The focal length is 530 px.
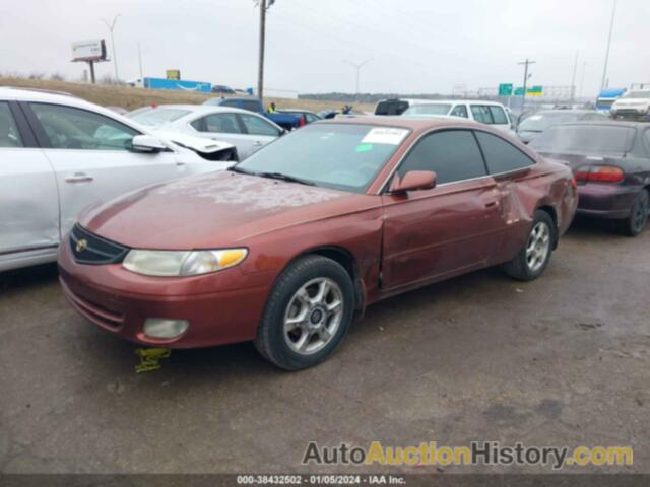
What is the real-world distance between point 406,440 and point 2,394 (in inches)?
86.3

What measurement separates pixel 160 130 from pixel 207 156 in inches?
73.6

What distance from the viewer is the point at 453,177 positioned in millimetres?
4086

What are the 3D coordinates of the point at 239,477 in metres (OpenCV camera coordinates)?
(-0.38, 1.04, 2.37)

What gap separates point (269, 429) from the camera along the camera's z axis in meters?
2.69

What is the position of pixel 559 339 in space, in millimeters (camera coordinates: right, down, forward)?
(1685, 691, 3820)

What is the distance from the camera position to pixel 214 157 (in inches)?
248

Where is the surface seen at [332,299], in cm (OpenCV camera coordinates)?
(5, 35, 334)

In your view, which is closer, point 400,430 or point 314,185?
point 400,430

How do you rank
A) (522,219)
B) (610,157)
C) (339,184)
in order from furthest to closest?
(610,157), (522,219), (339,184)

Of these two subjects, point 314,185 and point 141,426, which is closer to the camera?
point 141,426

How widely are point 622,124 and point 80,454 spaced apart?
748 centimetres

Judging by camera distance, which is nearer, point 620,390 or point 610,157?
point 620,390

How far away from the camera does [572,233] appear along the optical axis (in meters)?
7.06

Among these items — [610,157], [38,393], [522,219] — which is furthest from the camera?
[610,157]

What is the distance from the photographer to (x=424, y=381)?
10.4ft

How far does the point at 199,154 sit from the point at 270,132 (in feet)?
12.9

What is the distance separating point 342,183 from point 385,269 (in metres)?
0.66

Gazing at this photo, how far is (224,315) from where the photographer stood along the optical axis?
111 inches

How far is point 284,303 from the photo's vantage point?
9.82 ft

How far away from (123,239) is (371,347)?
173cm

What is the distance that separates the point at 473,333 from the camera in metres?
3.87

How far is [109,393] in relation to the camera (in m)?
2.93
